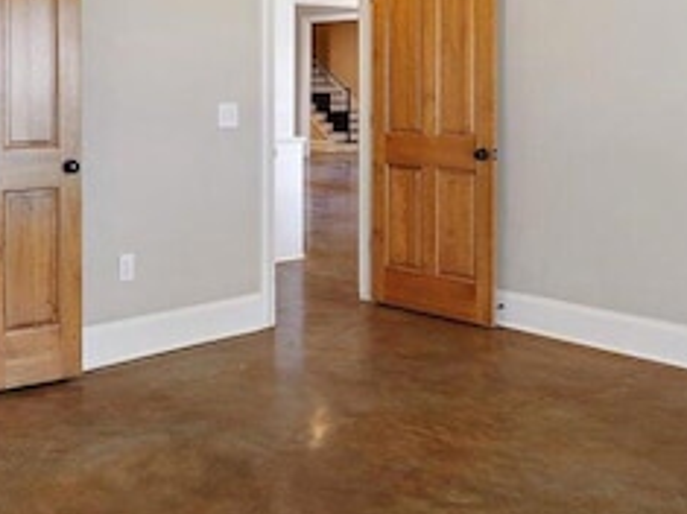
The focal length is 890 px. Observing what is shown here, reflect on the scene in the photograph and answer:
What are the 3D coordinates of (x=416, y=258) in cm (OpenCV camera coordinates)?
(43, -2, 576)

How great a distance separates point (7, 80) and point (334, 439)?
7.09ft

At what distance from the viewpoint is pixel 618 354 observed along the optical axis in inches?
201

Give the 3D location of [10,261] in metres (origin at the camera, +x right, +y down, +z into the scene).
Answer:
(-1.56, 0.01, 4.05)

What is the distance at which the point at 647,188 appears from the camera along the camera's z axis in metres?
4.93

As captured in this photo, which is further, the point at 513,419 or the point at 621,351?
the point at 621,351

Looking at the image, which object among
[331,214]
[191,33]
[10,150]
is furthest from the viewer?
[331,214]

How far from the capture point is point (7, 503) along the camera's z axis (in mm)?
3101

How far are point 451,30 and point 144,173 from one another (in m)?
2.07

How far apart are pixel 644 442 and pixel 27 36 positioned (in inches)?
126

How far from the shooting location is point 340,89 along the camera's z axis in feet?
62.9

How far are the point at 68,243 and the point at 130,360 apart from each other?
766 millimetres

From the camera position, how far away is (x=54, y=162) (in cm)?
413

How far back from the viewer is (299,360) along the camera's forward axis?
481 centimetres

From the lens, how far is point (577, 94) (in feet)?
16.9

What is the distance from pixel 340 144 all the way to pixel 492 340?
1380cm

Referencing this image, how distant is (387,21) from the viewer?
18.6 ft

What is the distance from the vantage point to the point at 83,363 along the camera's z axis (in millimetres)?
4451

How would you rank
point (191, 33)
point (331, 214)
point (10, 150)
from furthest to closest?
point (331, 214)
point (191, 33)
point (10, 150)

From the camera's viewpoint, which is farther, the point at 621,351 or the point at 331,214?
the point at 331,214

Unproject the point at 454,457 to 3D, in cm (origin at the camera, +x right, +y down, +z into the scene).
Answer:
(40, 75, 367)

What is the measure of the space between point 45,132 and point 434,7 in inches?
101
